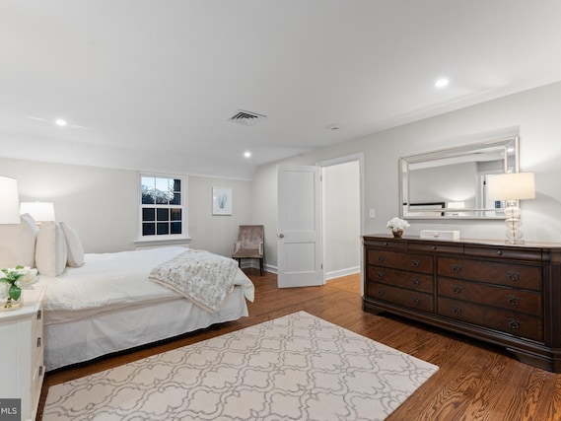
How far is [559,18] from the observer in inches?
66.9

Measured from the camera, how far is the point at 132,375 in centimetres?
201

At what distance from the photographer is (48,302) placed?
1935 mm

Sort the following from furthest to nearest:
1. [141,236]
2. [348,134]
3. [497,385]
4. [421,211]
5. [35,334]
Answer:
[141,236], [348,134], [421,211], [497,385], [35,334]

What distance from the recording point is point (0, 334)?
1280mm

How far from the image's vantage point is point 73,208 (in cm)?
418

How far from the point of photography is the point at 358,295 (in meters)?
4.12

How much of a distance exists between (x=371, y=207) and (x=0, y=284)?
378cm

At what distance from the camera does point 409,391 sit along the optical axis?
1886 mm

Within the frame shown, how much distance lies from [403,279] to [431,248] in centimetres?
48

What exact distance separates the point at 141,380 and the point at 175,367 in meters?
0.26

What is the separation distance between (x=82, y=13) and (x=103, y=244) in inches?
153

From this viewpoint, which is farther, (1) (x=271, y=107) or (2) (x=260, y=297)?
(2) (x=260, y=297)

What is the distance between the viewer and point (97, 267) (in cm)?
254

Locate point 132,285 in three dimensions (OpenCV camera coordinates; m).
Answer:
(-1.33, 0.67, 2.34)

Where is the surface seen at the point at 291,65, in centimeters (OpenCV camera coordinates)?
(8, -115, 213)

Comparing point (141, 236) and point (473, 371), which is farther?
point (141, 236)

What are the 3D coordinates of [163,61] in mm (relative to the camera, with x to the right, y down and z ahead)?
(-901, -1137, 2010)

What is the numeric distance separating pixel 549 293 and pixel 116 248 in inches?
217

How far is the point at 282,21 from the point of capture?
164cm

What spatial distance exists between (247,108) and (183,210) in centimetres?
315

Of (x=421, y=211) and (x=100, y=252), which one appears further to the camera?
(x=100, y=252)

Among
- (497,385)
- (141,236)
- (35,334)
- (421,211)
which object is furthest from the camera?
(141,236)
